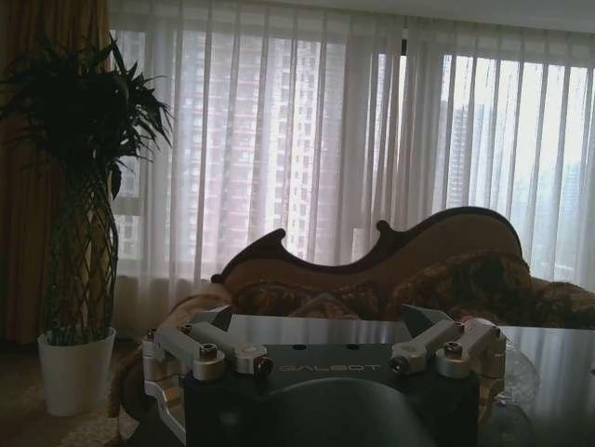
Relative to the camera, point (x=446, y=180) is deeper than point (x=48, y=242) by 0.40 m.
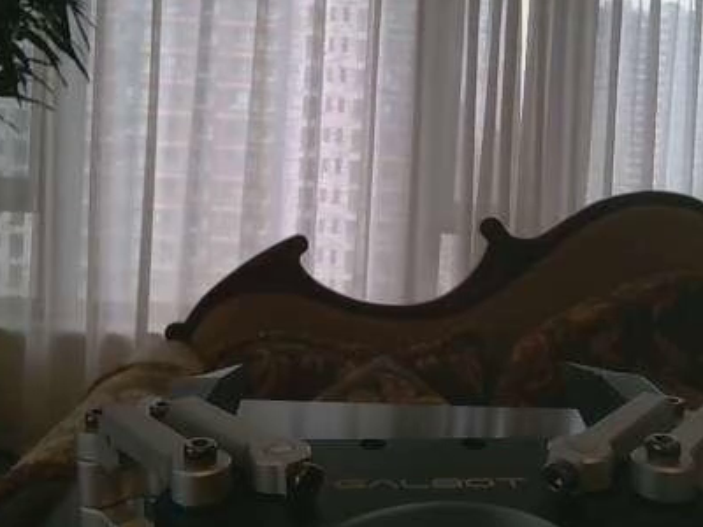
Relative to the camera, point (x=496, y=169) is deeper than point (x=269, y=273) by 0.62 m.
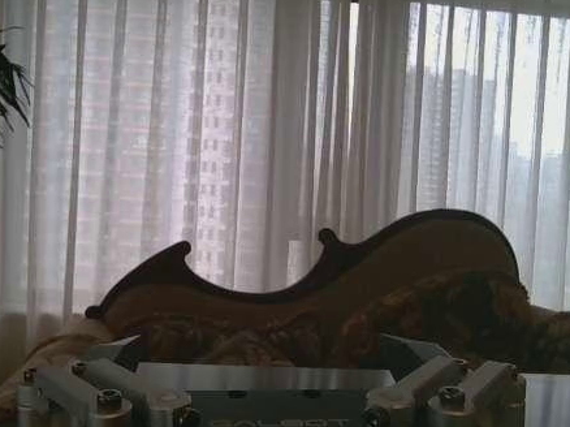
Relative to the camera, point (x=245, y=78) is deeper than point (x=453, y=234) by 0.45 m.
